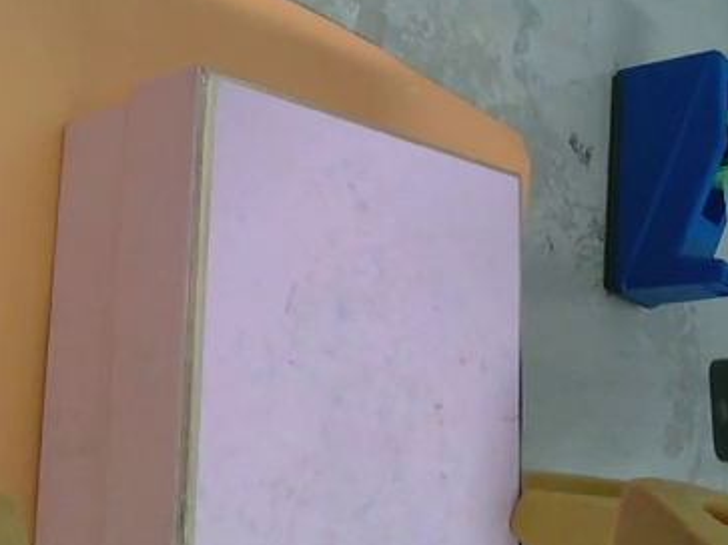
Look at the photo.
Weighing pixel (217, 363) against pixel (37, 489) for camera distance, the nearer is pixel (217, 363).
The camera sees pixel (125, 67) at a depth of 24.6 cm.
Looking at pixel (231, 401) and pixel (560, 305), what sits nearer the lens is pixel (231, 401).
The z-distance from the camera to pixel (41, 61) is 22.4 cm.
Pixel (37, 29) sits 22.3 cm from the camera.
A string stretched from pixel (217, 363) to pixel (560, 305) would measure 31.1 cm.
